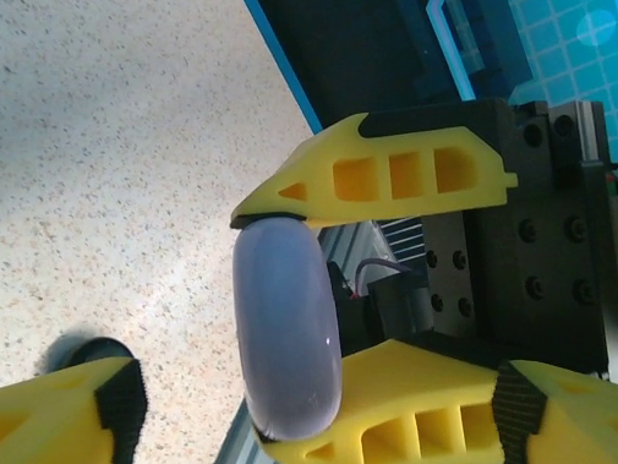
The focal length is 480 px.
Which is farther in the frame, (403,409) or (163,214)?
(163,214)

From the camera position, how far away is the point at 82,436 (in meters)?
0.073

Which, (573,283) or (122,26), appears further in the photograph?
(122,26)

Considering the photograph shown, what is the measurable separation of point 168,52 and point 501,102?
391 mm

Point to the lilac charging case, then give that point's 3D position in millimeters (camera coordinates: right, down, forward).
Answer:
(285, 320), at (-4, 16, 89)

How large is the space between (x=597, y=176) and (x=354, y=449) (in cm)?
8.7

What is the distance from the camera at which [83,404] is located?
0.073 meters

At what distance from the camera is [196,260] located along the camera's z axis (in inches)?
15.31

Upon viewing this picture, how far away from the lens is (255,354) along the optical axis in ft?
0.292

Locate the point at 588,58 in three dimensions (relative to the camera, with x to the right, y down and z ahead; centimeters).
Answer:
(36.0, -22.4, 59.7)

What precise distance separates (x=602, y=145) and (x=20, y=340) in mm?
275

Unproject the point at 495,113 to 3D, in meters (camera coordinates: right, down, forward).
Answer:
(0.044, -0.028, 0.111)

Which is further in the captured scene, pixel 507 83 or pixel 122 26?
pixel 507 83

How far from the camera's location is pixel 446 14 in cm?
61.2

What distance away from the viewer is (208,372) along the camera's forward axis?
365 millimetres

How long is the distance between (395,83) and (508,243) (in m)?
0.580

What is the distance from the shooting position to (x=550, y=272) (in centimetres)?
12.7

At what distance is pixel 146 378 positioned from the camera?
315 millimetres
